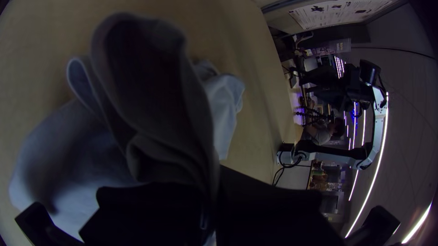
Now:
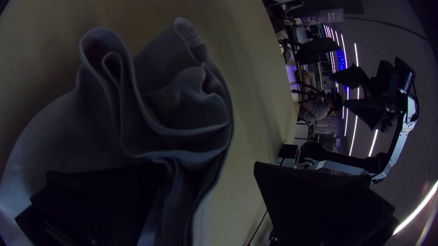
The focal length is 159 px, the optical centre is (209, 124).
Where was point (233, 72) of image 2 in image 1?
[247, 77]
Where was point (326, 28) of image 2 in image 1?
[337, 60]
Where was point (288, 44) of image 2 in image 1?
[294, 72]
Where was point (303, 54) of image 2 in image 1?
[306, 79]
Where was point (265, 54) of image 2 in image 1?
[269, 72]
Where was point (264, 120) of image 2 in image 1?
[267, 114]
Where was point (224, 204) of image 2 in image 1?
[238, 159]
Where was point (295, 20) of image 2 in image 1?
[306, 51]
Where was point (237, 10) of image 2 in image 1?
[252, 40]
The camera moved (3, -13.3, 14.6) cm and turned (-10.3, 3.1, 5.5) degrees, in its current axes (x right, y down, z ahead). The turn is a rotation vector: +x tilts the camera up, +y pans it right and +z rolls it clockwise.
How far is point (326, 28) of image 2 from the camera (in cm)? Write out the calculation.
Same point in image 1: (337, 60)
Lens distortion: too large to triangulate
Depth ≈ 300.3 cm
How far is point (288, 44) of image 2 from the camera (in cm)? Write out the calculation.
Same point in image 1: (294, 72)
Lens distortion: too large to triangulate
Depth ≈ 102.9 cm
